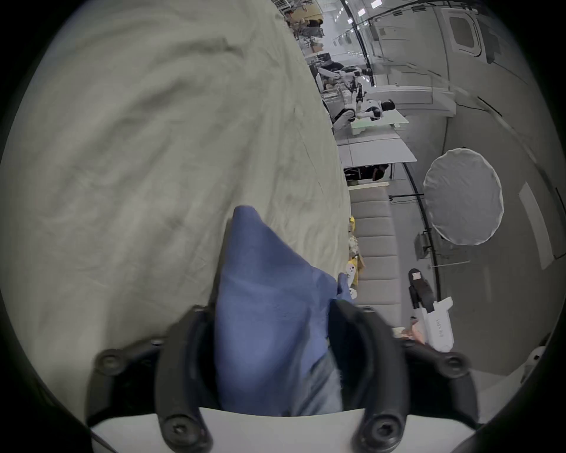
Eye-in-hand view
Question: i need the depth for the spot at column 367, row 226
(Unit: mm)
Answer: 1151 millimeters

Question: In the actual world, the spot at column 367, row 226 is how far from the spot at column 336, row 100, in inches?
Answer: 139.5 inches

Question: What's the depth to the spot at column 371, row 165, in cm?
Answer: 254.8 centimeters

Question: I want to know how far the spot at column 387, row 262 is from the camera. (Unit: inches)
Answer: 38.3 inches

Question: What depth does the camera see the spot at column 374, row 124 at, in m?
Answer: 2.991 meters

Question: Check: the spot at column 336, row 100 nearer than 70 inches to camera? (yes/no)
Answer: no

